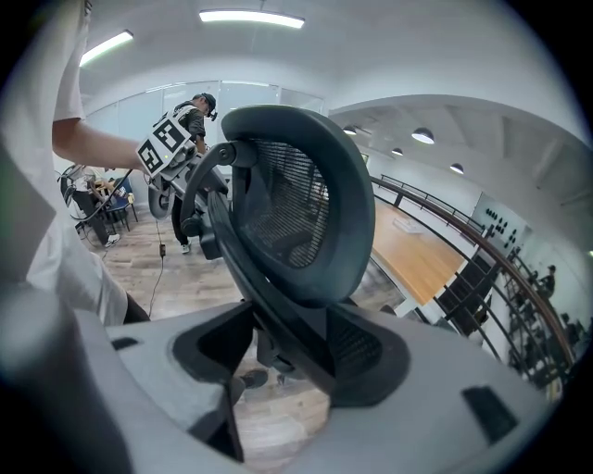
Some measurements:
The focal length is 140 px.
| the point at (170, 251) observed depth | 1.416 m |
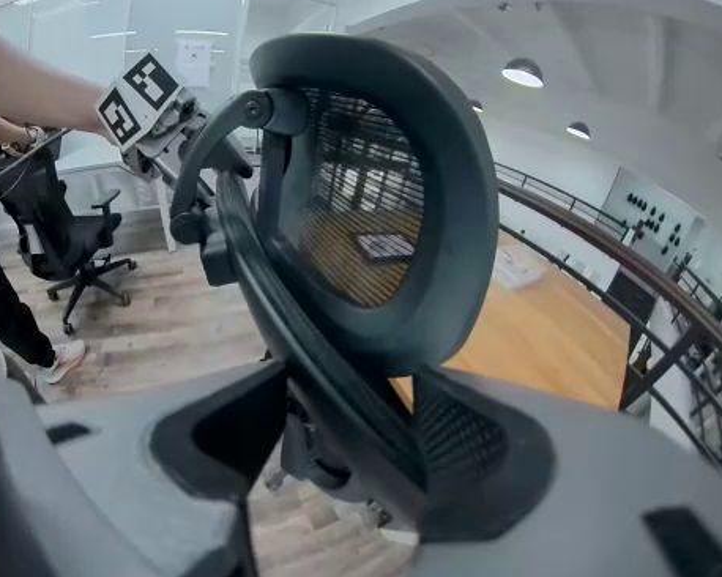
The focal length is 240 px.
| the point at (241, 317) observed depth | 1.390 m |
